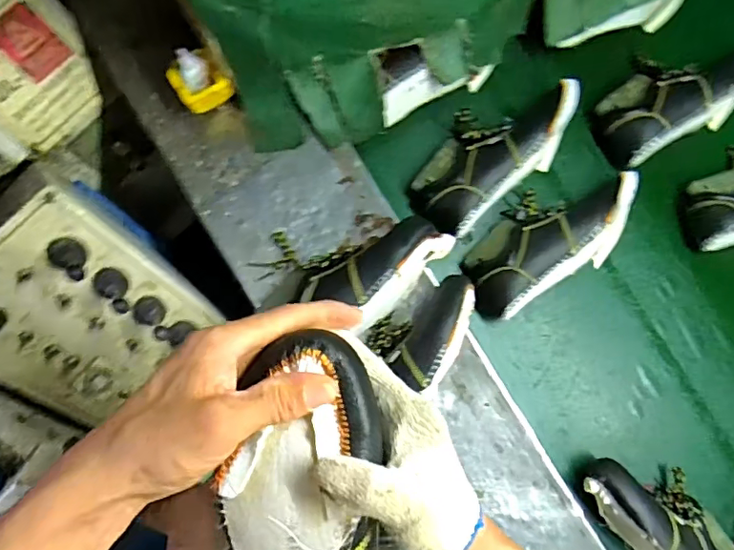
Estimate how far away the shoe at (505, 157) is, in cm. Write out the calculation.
Opposite edges: (414, 210), (580, 81)
Real size across the view ≈ 30.7 cm
Apparent size = √((580 - 414)² + (210 - 81)²) = 210 px
Focal length ≈ 540 px
Depth = focal length × real size / apparent size = 540 × 30.7 / 210 = 78.9 cm
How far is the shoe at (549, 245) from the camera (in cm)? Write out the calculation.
Opposite edges: (463, 273), (639, 173)
Real size across the view ≈ 29.7 cm
Apparent size = √((639 - 463)² + (273 - 173)²) = 202 px
Depth = focal length × real size / apparent size = 540 × 29.7 / 202 = 79.4 cm
